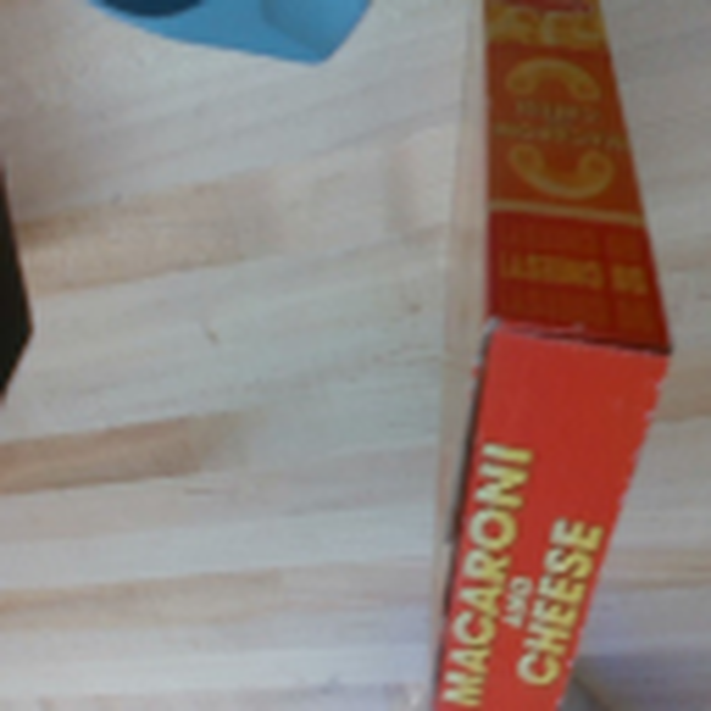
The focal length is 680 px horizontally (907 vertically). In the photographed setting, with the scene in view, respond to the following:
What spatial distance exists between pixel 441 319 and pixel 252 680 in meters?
0.290

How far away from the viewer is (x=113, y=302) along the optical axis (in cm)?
34.7

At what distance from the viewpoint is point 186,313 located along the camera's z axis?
1.135 ft

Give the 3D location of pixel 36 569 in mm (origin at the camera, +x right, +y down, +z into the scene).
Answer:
(-217, 109, 468)

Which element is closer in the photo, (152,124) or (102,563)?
(152,124)

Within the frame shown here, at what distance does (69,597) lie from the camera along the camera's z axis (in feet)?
1.580

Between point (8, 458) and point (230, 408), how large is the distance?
14.7cm

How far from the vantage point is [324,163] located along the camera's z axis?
29.7cm

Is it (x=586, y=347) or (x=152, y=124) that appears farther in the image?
(x=152, y=124)

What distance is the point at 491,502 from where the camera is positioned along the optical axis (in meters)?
0.152

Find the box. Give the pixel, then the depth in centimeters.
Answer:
(558, 363), 13.2 centimeters

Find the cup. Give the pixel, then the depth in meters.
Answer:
(263, 24), 0.183 meters

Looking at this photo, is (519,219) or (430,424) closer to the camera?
(519,219)

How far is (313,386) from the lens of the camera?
362 millimetres

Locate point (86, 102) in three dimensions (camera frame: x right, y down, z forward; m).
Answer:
(-0.115, -0.080, 0.294)

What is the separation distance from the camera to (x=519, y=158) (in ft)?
0.520

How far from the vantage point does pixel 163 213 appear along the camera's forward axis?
317 mm

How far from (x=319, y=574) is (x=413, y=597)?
2.43 inches
